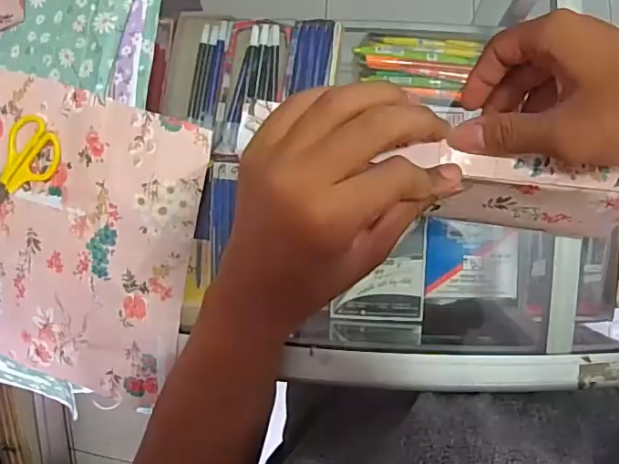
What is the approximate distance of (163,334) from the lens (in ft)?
1.31

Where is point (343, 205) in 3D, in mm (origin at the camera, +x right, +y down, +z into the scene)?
(15, -12, 251)

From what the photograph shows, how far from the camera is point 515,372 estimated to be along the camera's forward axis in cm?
36.7

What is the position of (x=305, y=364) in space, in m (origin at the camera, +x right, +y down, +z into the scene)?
(-0.004, 0.094, 0.389)

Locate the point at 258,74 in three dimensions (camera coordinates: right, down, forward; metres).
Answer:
(-0.058, -0.173, 0.602)

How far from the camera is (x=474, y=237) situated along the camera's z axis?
0.56m

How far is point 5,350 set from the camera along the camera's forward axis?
1.376 feet

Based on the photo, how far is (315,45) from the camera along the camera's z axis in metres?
0.58

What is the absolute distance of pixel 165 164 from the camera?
15.10 inches

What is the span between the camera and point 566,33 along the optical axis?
9.41 inches

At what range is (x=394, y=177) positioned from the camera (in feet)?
0.85

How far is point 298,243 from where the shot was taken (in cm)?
26.5
